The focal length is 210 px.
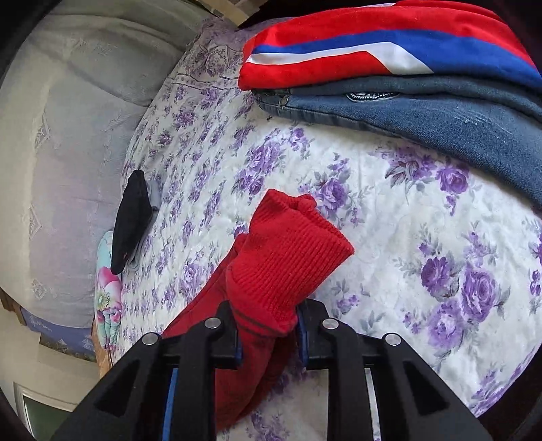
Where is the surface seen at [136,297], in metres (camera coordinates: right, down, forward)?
(-0.380, 0.186, 0.473)

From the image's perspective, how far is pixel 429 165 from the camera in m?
0.085

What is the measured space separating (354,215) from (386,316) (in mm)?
59

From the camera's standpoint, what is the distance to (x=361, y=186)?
4.52 inches

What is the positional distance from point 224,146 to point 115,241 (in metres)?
0.495

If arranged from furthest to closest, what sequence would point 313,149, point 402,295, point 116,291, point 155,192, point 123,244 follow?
1. point 116,291
2. point 155,192
3. point 123,244
4. point 313,149
5. point 402,295

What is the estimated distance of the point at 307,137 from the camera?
164mm

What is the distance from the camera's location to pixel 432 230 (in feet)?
0.256

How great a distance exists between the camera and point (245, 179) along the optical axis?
0.694 ft

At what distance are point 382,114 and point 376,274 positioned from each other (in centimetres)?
9.6

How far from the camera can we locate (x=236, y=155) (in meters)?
0.254

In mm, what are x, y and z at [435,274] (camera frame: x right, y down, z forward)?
(75, 20, 73)

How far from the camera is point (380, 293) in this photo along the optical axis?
3.55 inches

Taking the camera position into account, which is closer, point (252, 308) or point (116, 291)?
point (252, 308)

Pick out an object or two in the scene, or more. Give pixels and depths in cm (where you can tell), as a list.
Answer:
- flowered cloth [108, 299]: 55.4 cm
- grey headboard [68, 136]
- bedspread [407, 237]: 8.8 cm

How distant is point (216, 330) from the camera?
0.074 meters

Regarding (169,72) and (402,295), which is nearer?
(402,295)
